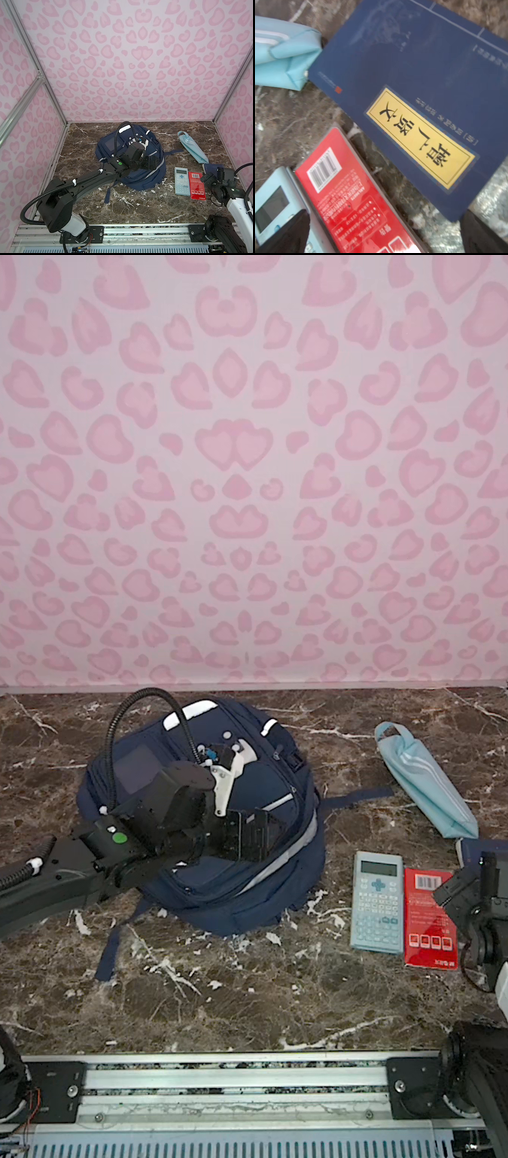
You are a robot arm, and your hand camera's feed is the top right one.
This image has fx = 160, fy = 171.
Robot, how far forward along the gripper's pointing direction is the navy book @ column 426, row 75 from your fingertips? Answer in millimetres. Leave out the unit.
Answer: 78
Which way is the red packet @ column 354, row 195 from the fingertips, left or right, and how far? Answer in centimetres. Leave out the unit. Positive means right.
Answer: -2.6
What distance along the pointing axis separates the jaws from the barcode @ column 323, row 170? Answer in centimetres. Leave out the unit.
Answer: 6.6
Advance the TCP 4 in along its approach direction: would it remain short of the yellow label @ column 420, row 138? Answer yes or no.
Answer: no
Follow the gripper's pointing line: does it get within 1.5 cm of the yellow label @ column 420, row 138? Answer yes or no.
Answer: no
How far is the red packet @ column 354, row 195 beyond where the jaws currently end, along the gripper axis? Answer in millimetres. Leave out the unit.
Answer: 43
